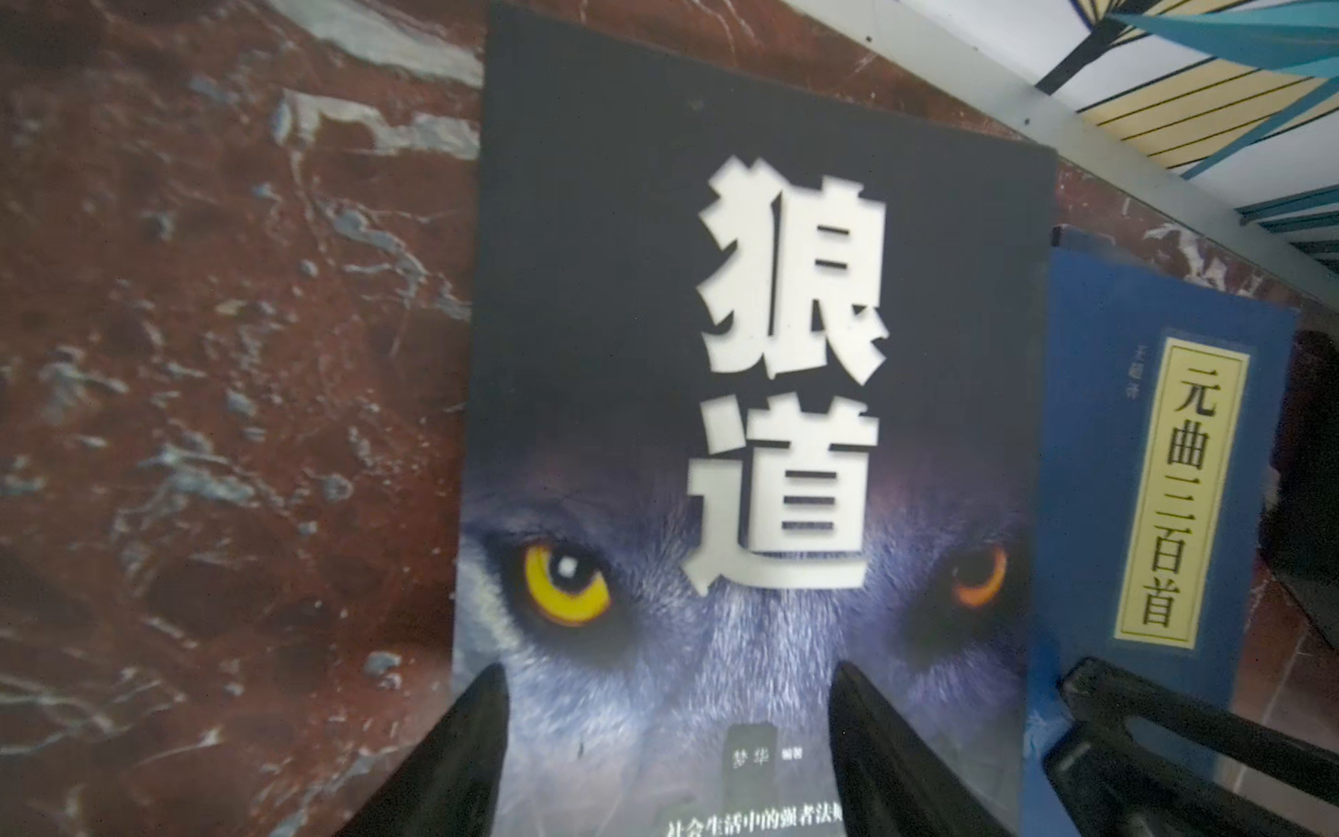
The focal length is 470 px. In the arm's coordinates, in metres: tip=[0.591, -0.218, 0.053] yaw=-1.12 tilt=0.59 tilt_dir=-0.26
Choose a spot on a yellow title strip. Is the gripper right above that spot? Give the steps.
Yellow title strip: pixel (1160, 493)
Spot straight below the gripper: (649, 655)
Error right in the picture: about 0.158 m
Error up in the picture: about 0.027 m
Picture right, in the arm's axes = (cos(yaw), sin(yaw)) = (cos(-1.12), sin(-1.12)) = (0.436, -0.900)
Picture up, in the arm's axes = (-sin(yaw), cos(yaw)) = (0.900, 0.436)
Move = error right * picture right + error up * picture up = 0.158 * (0.436, -0.900) + 0.027 * (0.900, 0.436) = (0.093, -0.130) m
New position = tip + move = (0.591, -0.218) + (0.093, -0.130) = (0.684, -0.348) m
Distance to move = sqrt(0.093^2 + (-0.130)^2) = 0.160 m
Lined up (within 0.02 m)? 0.160 >= 0.02, so no
